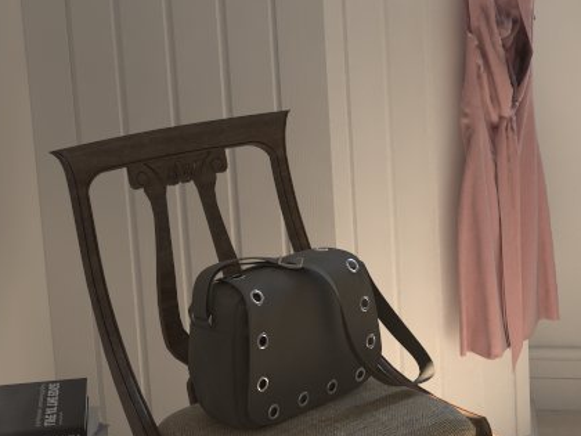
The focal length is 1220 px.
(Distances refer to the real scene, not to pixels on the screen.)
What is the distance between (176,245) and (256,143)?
1.27ft

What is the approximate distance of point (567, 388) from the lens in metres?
3.09

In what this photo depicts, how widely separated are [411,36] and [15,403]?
1.10 meters

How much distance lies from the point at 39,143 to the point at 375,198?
0.69 metres

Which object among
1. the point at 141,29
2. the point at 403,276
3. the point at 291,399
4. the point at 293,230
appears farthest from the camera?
the point at 403,276

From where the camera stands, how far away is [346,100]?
2.38 m

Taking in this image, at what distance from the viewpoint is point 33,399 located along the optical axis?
1.84 metres

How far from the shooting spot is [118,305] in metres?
2.52

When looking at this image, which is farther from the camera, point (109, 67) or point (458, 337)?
point (458, 337)

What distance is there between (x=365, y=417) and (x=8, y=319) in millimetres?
786

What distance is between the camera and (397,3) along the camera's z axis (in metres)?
2.41

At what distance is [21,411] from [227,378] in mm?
307

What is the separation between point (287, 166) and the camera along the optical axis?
221 cm

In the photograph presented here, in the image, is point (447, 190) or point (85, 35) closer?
point (85, 35)

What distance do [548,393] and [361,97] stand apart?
108cm

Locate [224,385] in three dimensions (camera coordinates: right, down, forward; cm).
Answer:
(-10, 25, 183)

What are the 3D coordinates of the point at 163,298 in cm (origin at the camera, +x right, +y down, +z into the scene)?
(-21, 13, 207)

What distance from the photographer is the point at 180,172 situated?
6.90 feet

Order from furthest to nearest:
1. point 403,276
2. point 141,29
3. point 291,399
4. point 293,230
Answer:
point 403,276
point 141,29
point 293,230
point 291,399

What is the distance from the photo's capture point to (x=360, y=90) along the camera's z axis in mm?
2393

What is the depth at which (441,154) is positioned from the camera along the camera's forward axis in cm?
255

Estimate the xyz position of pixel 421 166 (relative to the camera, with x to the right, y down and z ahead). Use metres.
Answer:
(0.26, -0.11, 2.52)

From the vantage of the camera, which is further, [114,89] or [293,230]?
[114,89]
